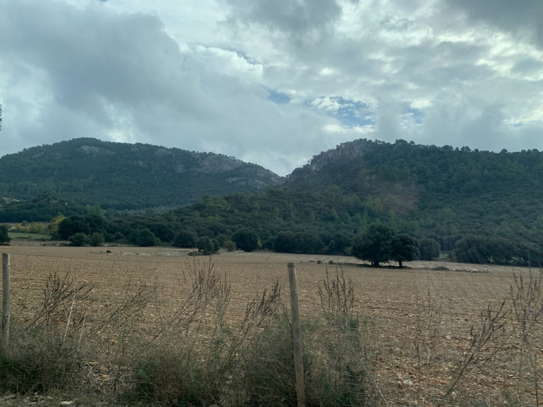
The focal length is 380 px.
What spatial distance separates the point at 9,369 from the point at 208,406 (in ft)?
9.20

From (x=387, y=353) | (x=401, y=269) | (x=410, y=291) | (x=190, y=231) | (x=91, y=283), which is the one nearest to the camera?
(x=387, y=353)

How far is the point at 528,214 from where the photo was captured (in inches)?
1969

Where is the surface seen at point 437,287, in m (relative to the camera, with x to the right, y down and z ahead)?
(8.43, 4.27, 19.34)

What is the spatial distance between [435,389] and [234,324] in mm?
4746

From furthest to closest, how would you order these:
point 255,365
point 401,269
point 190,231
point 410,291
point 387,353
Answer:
point 190,231 → point 401,269 → point 410,291 → point 387,353 → point 255,365

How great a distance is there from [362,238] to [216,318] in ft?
164

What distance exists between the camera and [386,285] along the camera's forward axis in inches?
1062

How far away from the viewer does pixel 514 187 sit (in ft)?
251

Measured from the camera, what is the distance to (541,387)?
479 centimetres

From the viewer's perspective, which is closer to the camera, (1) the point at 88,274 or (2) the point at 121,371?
(2) the point at 121,371

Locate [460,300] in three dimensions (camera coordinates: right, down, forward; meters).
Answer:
(7.47, 3.85, 15.12)

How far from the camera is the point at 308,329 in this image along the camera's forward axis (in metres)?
4.62

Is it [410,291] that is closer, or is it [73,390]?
[73,390]

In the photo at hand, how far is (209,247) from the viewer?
5531cm

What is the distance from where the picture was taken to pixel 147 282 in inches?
827

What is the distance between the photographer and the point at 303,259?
58094 mm

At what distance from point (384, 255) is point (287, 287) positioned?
36.7 m

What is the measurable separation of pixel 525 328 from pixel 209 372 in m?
3.50

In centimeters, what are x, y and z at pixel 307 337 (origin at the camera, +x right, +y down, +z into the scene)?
(43, 159, 452)

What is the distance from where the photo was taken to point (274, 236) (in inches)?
3044

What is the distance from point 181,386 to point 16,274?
21.0 metres

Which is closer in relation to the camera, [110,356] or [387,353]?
[110,356]
